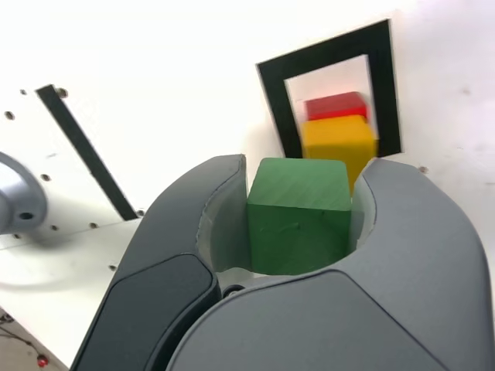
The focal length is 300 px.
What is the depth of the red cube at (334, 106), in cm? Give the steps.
True size ≈ 4.5 cm
Endpoints: (305, 106), (366, 106)
Size in pixels = 366 - 305 = 61 px
Depth = focal length * true size / size in pixels = 300 * 4.5 / 61 = 22.1 cm
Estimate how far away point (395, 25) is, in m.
0.21
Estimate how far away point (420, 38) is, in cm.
21.1
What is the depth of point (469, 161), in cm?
25.4
